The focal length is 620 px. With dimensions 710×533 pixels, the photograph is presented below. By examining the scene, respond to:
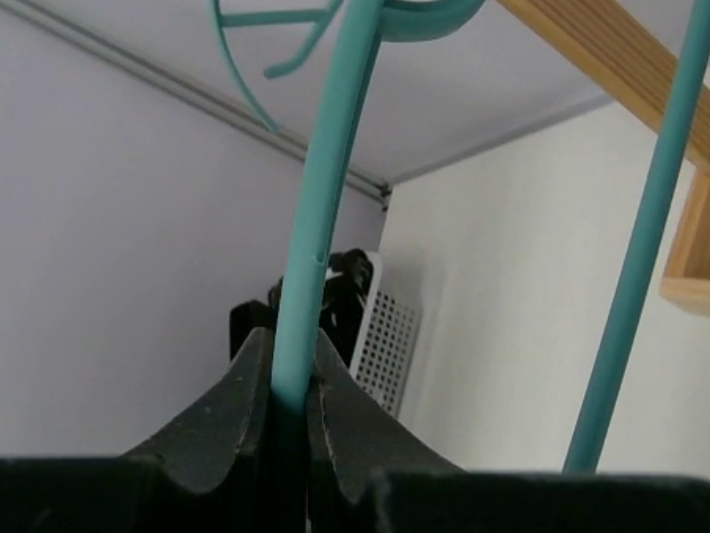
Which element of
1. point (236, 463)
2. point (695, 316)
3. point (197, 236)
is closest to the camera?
point (236, 463)

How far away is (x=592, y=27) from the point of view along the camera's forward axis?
1.332 ft

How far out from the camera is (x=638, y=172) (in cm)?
63.0

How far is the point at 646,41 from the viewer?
0.432 meters

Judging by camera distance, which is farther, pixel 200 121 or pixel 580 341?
pixel 200 121

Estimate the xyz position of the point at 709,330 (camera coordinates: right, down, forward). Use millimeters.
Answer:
(282, 51, 513)

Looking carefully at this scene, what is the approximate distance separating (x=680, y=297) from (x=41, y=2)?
0.827 meters

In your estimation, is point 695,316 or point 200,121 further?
point 200,121

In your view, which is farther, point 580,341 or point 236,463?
point 580,341

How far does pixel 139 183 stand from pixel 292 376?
32.47 inches

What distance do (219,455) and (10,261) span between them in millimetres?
805

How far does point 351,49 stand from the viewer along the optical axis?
0.104 metres

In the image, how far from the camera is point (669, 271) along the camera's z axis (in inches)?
19.87

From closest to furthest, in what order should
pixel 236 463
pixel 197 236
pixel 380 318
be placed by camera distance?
pixel 236 463 → pixel 380 318 → pixel 197 236

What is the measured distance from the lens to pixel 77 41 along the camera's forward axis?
81.9 cm

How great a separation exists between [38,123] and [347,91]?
2.707 feet

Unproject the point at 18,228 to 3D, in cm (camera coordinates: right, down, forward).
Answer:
(-43.9, -4.9, 76.5)

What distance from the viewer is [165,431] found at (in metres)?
0.085

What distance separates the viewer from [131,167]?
2.812 feet

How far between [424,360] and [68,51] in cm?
64.4

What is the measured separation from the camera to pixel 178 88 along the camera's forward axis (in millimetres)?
890

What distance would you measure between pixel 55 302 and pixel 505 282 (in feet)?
1.870

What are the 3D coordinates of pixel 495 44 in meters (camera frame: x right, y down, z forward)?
(0.156, -0.247, 0.693)
